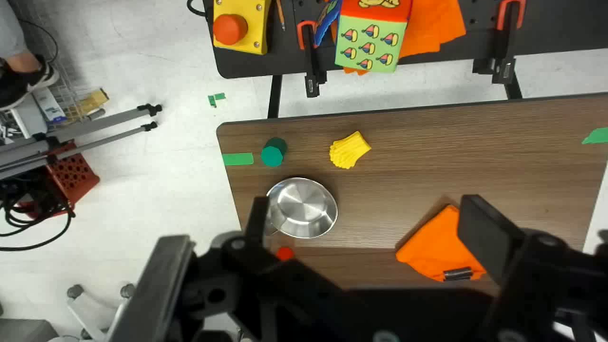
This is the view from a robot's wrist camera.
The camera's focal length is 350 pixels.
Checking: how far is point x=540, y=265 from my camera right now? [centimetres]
approximately 9.5 cm
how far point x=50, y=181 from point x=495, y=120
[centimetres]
approximately 162.6 cm
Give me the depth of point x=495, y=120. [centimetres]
approximately 53.4 cm
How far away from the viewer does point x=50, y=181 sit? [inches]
approximately 56.9 in
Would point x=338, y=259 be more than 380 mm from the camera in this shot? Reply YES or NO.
YES
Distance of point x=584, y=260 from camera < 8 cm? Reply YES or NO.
NO
